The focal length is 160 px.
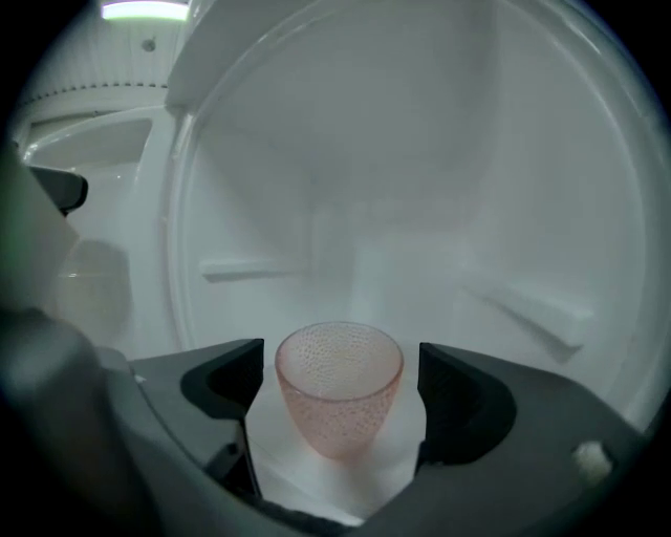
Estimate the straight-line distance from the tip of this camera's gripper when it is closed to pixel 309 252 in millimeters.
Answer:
508

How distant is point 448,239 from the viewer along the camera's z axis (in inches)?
15.88

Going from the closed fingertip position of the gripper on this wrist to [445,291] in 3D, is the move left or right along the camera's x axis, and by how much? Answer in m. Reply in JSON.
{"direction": "right", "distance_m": 0.320}

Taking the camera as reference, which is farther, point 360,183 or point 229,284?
point 360,183

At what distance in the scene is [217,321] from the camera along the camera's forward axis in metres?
0.372

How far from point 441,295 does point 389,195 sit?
344mm

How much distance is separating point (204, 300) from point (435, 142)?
2.647 feet

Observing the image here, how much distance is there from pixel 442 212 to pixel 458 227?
62mm

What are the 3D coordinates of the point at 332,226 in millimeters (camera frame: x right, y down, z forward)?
(-19, -143, 576)

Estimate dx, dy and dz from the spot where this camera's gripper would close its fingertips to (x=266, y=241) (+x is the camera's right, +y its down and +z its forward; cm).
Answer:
(-22.4, -12.9, 38.3)

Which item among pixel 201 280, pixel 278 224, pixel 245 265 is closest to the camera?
pixel 201 280

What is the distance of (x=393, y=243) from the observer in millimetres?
483

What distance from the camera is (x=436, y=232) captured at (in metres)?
0.417

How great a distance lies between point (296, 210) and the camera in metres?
0.549

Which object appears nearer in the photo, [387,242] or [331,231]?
[387,242]

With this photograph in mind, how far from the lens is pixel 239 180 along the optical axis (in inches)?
16.44

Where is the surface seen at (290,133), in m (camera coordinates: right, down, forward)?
(-0.192, -0.535, 0.529)

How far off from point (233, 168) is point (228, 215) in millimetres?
157

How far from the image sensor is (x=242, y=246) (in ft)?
1.426

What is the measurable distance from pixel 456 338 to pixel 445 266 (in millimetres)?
222

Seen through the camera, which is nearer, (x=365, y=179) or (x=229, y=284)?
(x=229, y=284)

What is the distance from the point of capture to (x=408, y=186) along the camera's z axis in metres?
0.435

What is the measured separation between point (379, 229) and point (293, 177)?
36.3 centimetres

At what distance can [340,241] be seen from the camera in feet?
1.870

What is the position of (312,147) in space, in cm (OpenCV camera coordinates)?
(-10.1, -47.3, 55.3)

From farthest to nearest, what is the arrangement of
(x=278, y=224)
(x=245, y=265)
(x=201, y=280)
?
(x=278, y=224) → (x=245, y=265) → (x=201, y=280)
